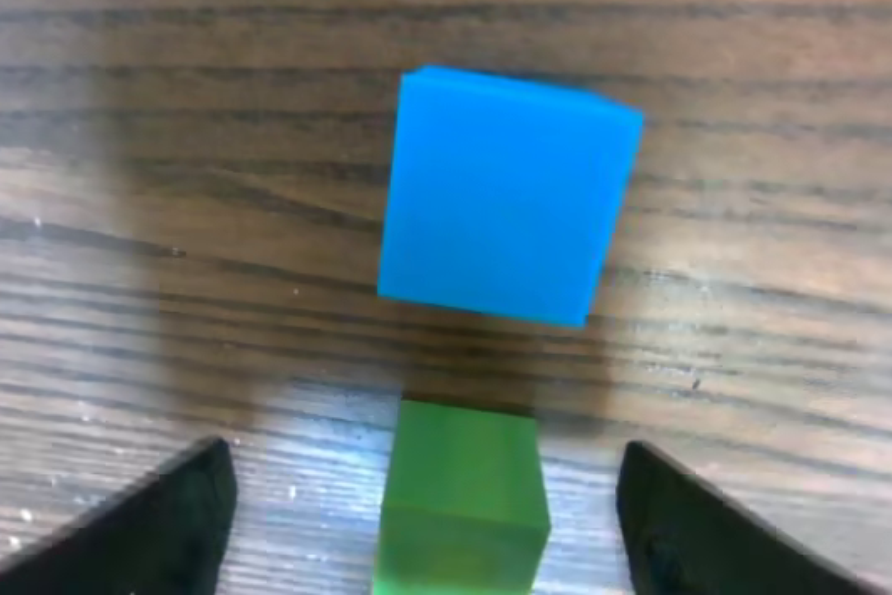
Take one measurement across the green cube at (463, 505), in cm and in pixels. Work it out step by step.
Real size ≈ 2.6 cm
Opposite edges: (383, 496), (548, 516)
Size in pixels = √((548 - 383)² + (516 - 496)²) = 166 px
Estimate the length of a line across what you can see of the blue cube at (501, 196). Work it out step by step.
Real size ≈ 2.6 cm
Opposite edges: (391, 178), (617, 215)
Size in pixels = √((617 - 391)² + (215 - 178)²) = 229 px
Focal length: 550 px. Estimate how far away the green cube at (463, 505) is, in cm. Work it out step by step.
Distance = focal length · real size / size in pixels = 550 · 2.6 / 166 = 8.6 cm
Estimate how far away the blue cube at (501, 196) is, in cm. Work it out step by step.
Distance = focal length · real size / size in pixels = 550 · 2.6 / 229 = 6.2 cm
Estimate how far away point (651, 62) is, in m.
0.080
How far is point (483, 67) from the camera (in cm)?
8.0
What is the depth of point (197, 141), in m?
0.089
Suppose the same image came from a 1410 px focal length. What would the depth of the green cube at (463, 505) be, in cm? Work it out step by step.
Distance = focal length · real size / size in pixels = 1410 · 2.6 / 166 = 22.1 cm
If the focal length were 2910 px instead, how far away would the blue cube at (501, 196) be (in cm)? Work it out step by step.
Distance = focal length · real size / size in pixels = 2910 · 2.6 / 229 = 33.0 cm
